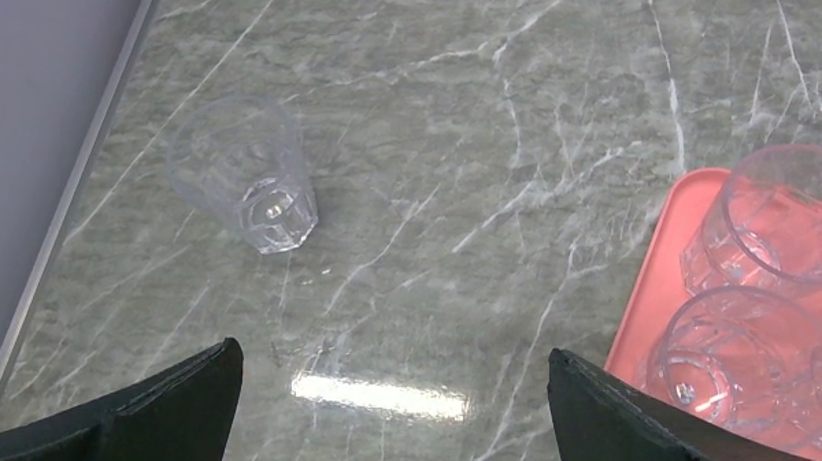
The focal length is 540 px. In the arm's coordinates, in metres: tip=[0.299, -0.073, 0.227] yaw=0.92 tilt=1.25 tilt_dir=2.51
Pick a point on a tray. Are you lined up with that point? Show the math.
Tray: pixel (658, 294)
Spot straight below the gripper: (424, 440)
Gap right in the image ≈ 0.160 m
Gap up in the image ≈ 0.097 m
Image right, in the arm's axes = (cos(yaw), sin(yaw)) = (cos(0.92), sin(0.92)) = (0.606, 0.796)
Image up, in the arm's axes = (-sin(yaw), cos(yaw)) = (-0.796, 0.606)
Move = gap right * image right + gap up * image up = 0.160 * (0.606, 0.796) + 0.097 * (-0.796, 0.606) = (0.020, 0.186) m
New position = tip + move = (0.299, -0.073) + (0.020, 0.186) = (0.319, 0.113) m
Distance to move = sqrt(0.020^2 + 0.186^2) = 0.187 m
Lined up (within 0.02 m)? 0.187 >= 0.02, so no
